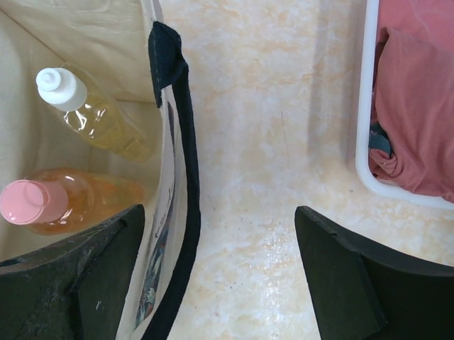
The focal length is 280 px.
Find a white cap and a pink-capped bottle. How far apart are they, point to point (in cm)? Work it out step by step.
White cap: pixel (60, 88), depth ~ 21.0 cm
Pink-capped bottle: pixel (59, 201), depth ~ 19.8 cm
Difference in the image plane ~ 8.5 cm
Depth difference = 21.0 - 19.8 = 1.2 cm
Straight-line distance = sqrt(difference in the image plane**2 + depth difference**2) = sqrt(8.5**2 + 1.2**2) = 8.6 cm
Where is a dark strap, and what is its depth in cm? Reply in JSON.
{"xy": [169, 66], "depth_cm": 14.9}
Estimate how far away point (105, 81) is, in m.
0.330
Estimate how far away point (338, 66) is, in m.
0.421
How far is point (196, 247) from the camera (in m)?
0.378
